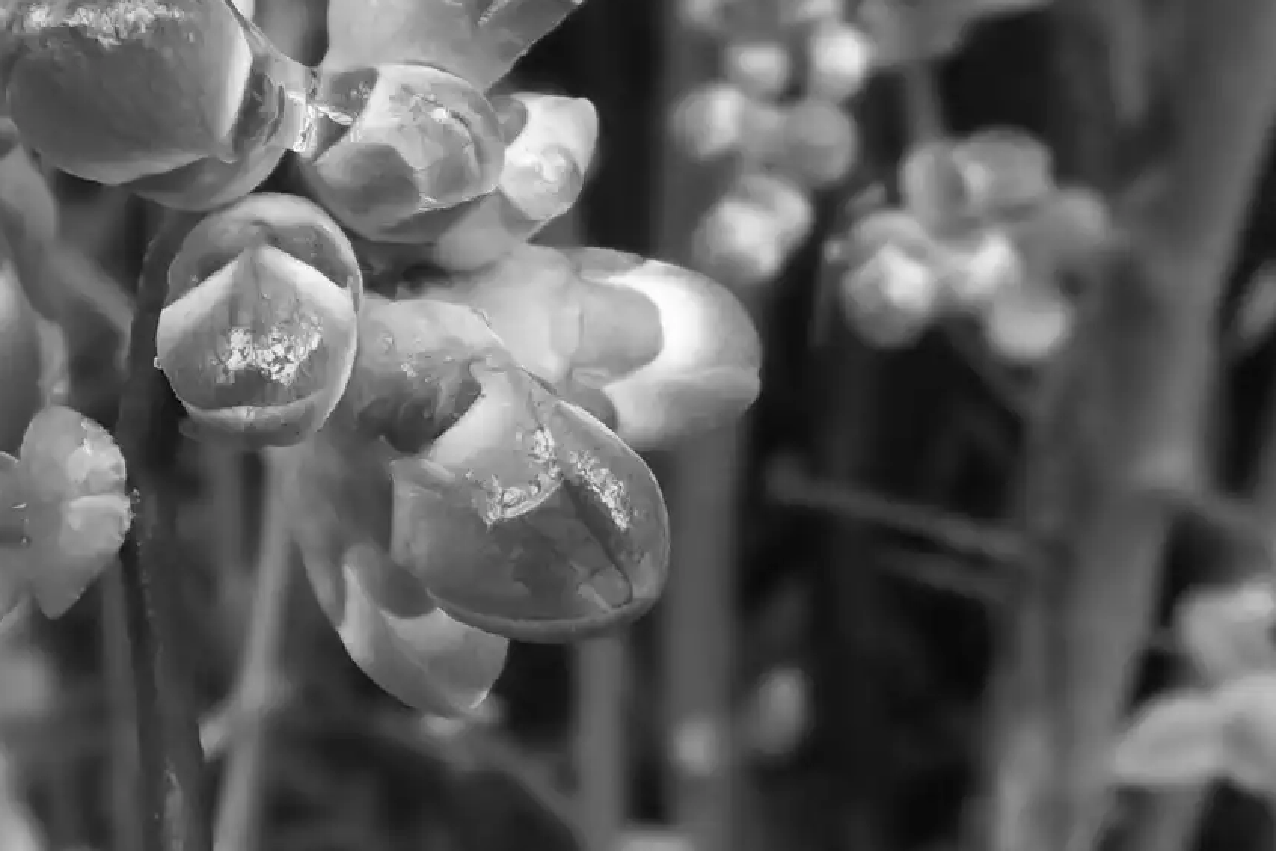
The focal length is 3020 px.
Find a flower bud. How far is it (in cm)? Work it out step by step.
Location: (622, 335)
Edge pixels: (451, 278), (757, 390)
Apparent size = √((757 − 451)² + (390 − 278)²) = 326 px
True size ≈ 1.5 cm
Distance from the camera = focal length × true size / apparent size = 3020 × 1.5 / 326 = 13.9 cm
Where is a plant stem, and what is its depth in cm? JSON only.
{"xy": [165, 672], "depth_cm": 12.3}
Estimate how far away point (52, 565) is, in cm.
12.4
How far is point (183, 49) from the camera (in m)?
0.12
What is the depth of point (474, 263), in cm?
13.8
